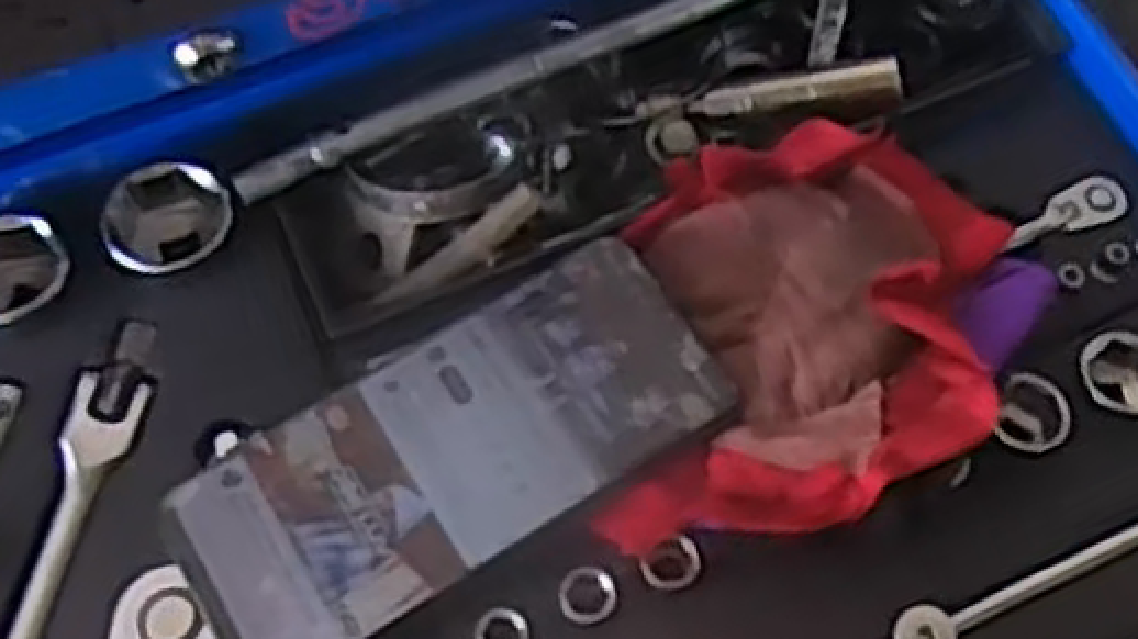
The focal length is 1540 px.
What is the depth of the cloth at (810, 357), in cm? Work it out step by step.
Edge pixels: (810, 119), (810, 532)
Actual size: about 13.0 cm
Apparent size = 532 - 119 = 413 px
Distance from the camera = focal length * actual size / apparent size = 1540 * 13.0 / 413 = 48.5 cm
